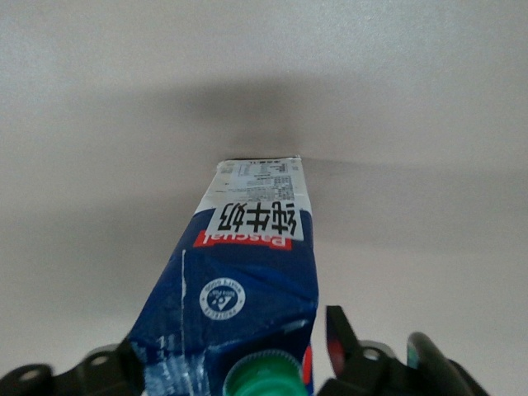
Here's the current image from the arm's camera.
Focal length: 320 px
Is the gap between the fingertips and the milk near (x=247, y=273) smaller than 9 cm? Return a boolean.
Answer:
True
